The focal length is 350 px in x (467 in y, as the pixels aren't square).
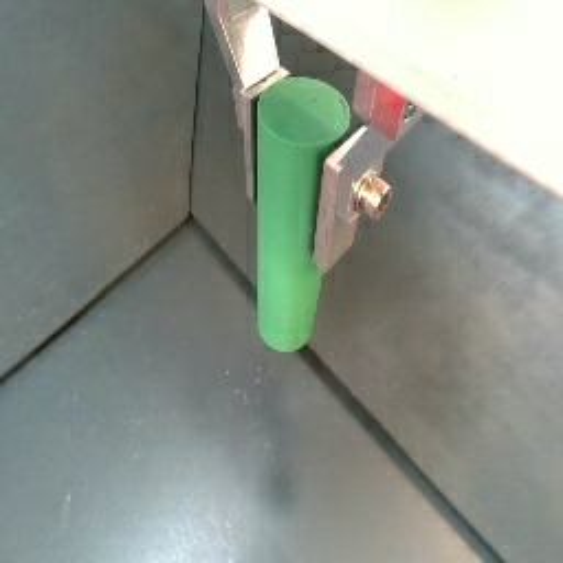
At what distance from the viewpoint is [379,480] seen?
0.241 m

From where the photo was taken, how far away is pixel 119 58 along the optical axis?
0.277 metres

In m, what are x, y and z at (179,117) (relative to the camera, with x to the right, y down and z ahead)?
(-0.087, -0.113, 0.311)

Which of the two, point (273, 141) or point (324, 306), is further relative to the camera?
point (324, 306)

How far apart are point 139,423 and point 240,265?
12.2 cm

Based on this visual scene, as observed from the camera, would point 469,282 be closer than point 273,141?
No

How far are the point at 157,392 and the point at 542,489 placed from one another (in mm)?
257

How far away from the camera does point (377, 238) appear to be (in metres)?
0.246

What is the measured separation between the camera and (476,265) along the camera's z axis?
0.219 meters

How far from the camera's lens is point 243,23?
0.387ft

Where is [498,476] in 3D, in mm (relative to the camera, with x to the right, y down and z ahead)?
(141, 91, 215)

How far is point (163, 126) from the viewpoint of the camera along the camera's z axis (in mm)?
304

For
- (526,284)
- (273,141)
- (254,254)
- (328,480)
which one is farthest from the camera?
(254,254)

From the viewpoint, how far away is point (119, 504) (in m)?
0.225

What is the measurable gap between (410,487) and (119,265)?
262 millimetres

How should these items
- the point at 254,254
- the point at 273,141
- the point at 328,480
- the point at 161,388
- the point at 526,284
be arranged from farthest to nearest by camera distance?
the point at 254,254 > the point at 161,388 > the point at 328,480 > the point at 526,284 > the point at 273,141

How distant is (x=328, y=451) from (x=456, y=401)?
9.0 centimetres

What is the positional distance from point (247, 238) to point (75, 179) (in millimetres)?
139

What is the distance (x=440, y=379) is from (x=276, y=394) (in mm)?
116

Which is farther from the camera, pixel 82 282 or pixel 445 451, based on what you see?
pixel 82 282

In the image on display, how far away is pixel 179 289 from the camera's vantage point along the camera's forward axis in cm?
29.9

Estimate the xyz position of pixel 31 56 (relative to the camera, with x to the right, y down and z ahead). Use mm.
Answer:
(-174, -123, 245)

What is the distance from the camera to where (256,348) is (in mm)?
279
